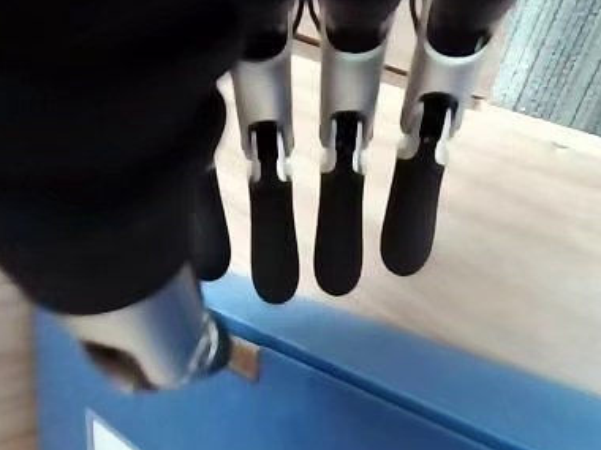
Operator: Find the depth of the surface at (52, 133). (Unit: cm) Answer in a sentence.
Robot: From the lens, the surface at (52, 133) is about 5.4 centimetres away.
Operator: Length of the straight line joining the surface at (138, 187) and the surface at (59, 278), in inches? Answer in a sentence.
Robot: In the real scene, the surface at (138, 187) and the surface at (59, 278) are separated by 0.8 inches, point to point.
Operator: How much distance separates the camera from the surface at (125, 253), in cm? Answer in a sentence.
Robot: Relative to the camera, the surface at (125, 253) sits at a depth of 6.9 centimetres.
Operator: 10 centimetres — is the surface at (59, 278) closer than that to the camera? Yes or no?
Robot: yes
